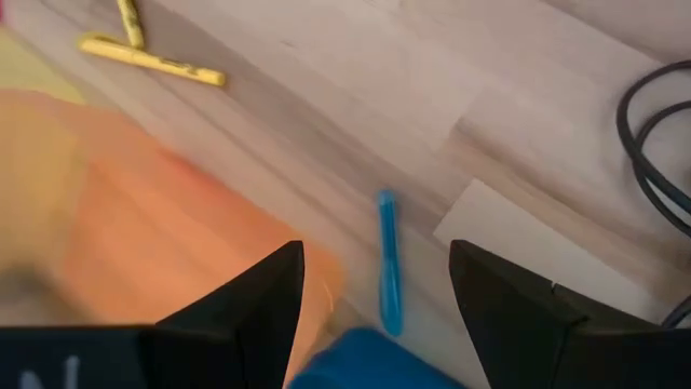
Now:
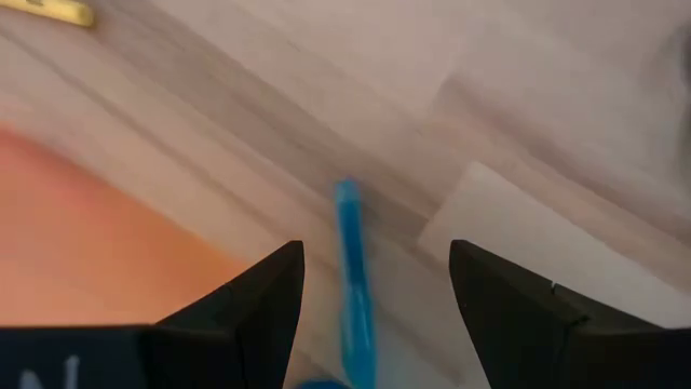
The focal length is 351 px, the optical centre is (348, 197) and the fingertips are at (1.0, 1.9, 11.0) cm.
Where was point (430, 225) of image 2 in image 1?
[443, 221]
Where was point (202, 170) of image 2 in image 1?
[290, 180]
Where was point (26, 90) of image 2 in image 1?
[179, 125]
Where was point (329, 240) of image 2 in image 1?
[373, 229]
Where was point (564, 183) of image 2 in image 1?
[539, 195]
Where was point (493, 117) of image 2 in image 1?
[489, 149]
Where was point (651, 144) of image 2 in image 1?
[602, 168]
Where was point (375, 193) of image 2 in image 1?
[406, 199]
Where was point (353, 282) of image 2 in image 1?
[388, 257]
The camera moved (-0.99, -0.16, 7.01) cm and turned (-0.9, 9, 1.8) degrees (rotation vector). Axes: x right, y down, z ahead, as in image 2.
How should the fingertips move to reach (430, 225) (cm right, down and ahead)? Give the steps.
Same point in image 1: (443, 221)
Lens distortion: small
Corrected for the turn = (443, 221) rotated by (0.9, -9, -1.8) degrees = (386, 213)
Parallax in x = 386 − 430 = -44 px
Pixels from centre = 386 − 348 = 38 px
Depth = (focal length × move right − pixels from centre × move ahead) / parallax = (351 × (-0.99) − 38 × 7.01) / (-44) = (-347.49 − 266.38) / (-44) = -613.87 / (-44) = 14.0 cm
Right of the camera = (x − centre x) × depth / focal length = (430 − 348) × 14.0 / 351 = 3.3 cm
Down from the camera = (y − centre y) × depth / focal length = (225 − 197) × 14.0 / 351 = 1.1 cm
Offset = (right, down, depth) − fingertips = (3.3, 1.1, 14.0) − (1.0, 1.9, 11.0) = (2.3, -0.8, 3.0) cm
Between the fingers? no
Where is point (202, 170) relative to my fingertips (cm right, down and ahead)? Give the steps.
Same point in image 1: (290, 180)
Lens distortion: small
Corrected for the turn = (290, 180) rotated by (0.9, -9, -1.8) degrees = (231, 176)
Parallax in x = 231 − 202 = 29 px
Pixels from centre = 231 − 348 = -117 px
Depth = (focal length × move right − pixels from centre × move ahead) / parallax = (351 × (-0.99) − (-117) × 7.01) / 29 = (-347.49 − (-820.17)) / 29 = 472.68 / 29 = 16.3 cm
Right of the camera = (x − centre x) × depth / focal length = (202 − 348) × 16.3 / 351 = -6.8 cm
Down from the camera = (y − centre y) × depth / focal length = (170 − 197) × 16.3 / 351 = -1.3 cm
Offset = (right, down, depth) − fingertips = (-6.8, -1.3, 16.3) − (1.0, 1.9, 11.0) = (-7.8, -3.2, 5.3) cm
Between the fingers? no
